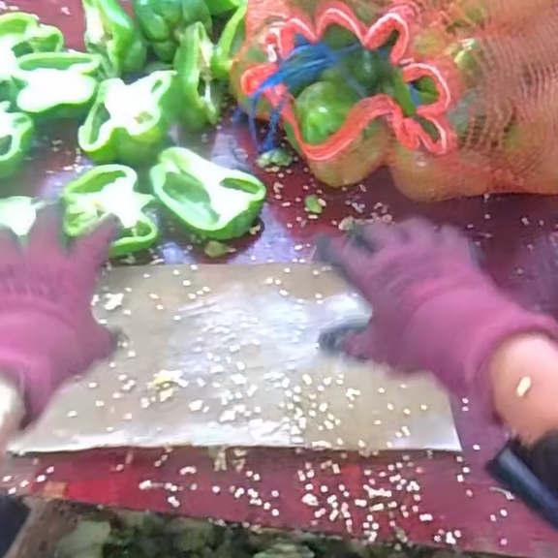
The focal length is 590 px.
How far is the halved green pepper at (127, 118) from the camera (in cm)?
62.2
